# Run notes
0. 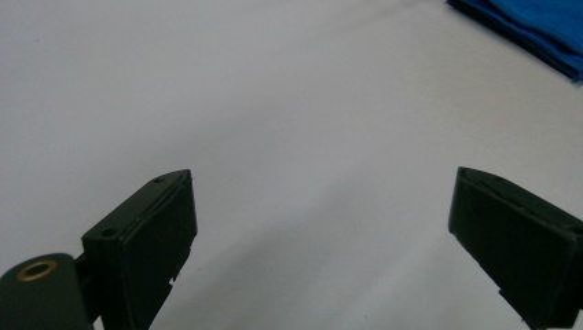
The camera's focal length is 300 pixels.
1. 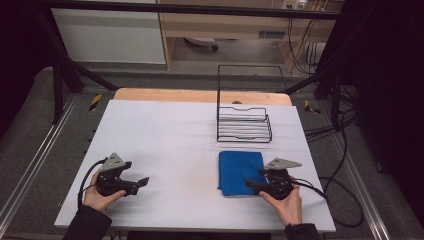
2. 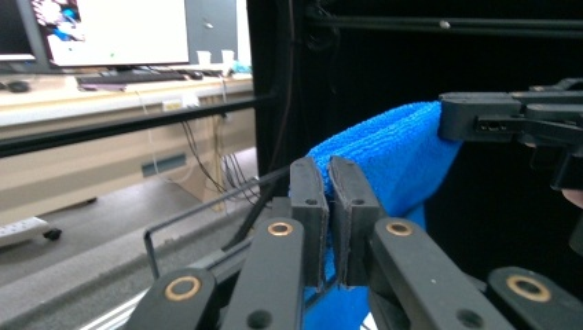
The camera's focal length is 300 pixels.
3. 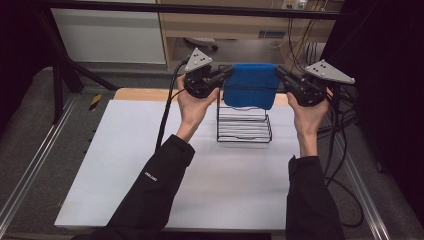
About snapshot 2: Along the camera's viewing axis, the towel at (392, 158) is 0.153 metres out.
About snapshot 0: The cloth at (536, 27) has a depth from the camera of 0.239 metres.
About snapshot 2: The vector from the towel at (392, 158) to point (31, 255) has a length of 1.775 metres.
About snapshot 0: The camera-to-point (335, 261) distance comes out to 0.136 metres.
